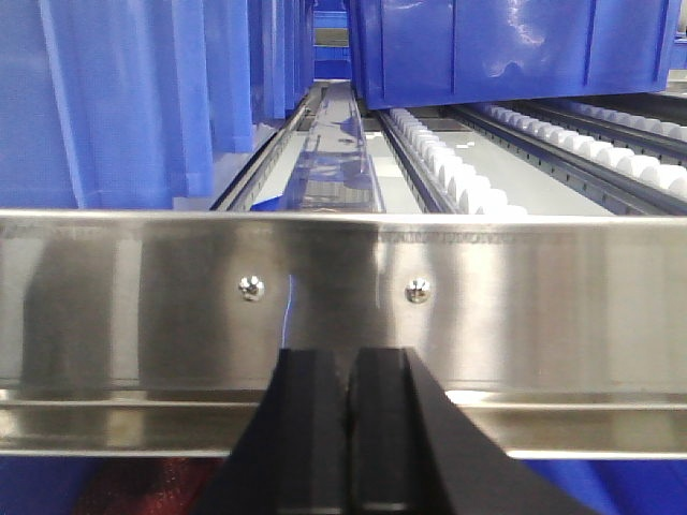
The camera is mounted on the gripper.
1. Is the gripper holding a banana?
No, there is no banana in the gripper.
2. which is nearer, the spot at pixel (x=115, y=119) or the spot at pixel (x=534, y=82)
the spot at pixel (x=115, y=119)
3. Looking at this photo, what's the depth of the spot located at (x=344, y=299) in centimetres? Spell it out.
nineteen centimetres
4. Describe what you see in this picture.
A shiny metal panel with two round fasteners runs across the view, with rows of white rollers and blue containers behind it and dark gripper fingers in front.
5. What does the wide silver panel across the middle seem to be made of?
Shiny metal, possibly stainless steel
